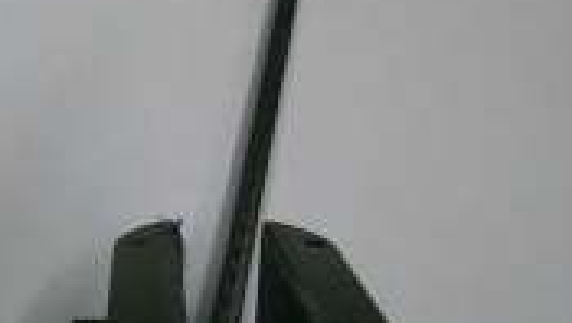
**Question:** Is the point at (511,292) nearer to the camera than the point at (63,311), or the other way round?
**Answer:** It looks like the point at (63,311) is nearer.

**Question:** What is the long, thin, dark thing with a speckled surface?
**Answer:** A stick or strip

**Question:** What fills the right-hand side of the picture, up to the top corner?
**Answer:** A plain pale grey surface

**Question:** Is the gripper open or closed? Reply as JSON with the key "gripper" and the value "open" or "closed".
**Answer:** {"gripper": "open"}

**Question:** Checking: how far is the point at (243,30) from my camera right now? Answer in inches.
**Answer:** The camera is 6.5 in from the point at (243,30).

**Question:** From where the camera stands, is the point at (106,239) or the thin black chopstick at (266,92) closer?
**Answer:** The point at (106,239) is nearer the lens.

**Question:** What is the distance between the camera and the point at (315,122)? Answer in inches.
**Answer:** I'd say 6.1 in.

